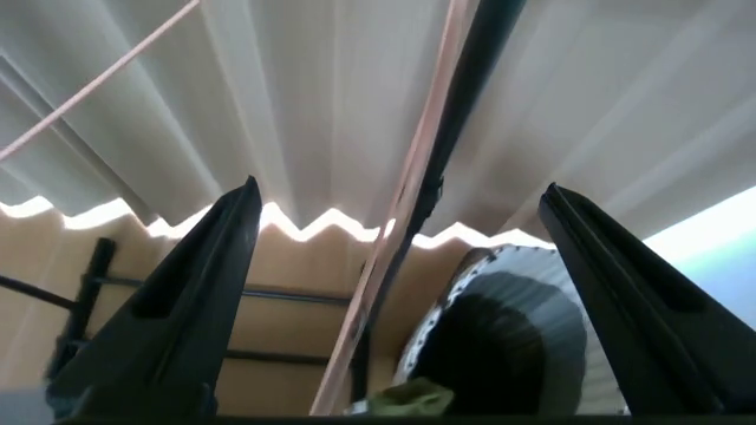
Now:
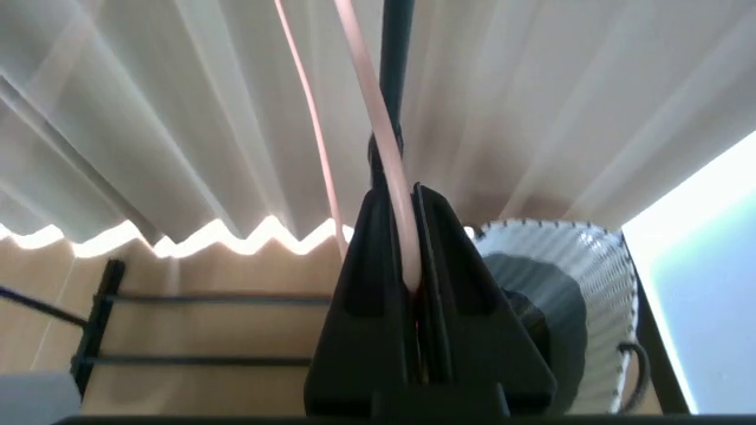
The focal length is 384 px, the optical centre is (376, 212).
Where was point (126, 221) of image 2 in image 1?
[120, 198]
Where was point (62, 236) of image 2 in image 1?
[50, 207]
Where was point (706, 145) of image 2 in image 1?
[729, 182]
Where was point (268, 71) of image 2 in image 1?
[287, 68]
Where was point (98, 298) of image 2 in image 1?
[86, 278]
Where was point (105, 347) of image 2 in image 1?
[91, 330]
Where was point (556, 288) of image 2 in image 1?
[557, 311]
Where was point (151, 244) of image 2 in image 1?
[144, 224]
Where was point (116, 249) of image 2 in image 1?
[107, 224]
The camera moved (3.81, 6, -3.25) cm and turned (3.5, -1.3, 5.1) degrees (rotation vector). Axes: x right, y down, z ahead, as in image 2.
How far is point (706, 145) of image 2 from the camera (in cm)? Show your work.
In image 1: (729, 182)
Lens distortion: small
Corrected for the turn = (729, 182) rotated by (-3.5, 1.3, -5.1) degrees = (740, 173)
Shift in x = 740 - 706 = 34 px
Pixels from centre = 740 - 376 = 364 px
Depth = (focal length * move right - pixels from centre * move ahead) / shift = (384 * 3.81 - 364 * (-3.25)) / 34 = (1463.04 - (-1183)) / 34 = 2646.04 / 34 = 77.8 cm
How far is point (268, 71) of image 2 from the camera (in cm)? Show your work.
In image 1: (287, 68)
Lens distortion: small
Corrected for the turn = (287, 68) rotated by (-3.5, 1.3, -5.1) degrees = (287, 103)
Shift in y = 103 - 71 = 32 px
Pixels from centre = 103 - 212 = -109 px
Depth = (focal length * move down - pixels from centre * move ahead) / shift = (384 * 6 - (-109) * (-3.25)) / 32 = (2304 - 354.25) / 32 = 1949.75 / 32 = 60.9 cm
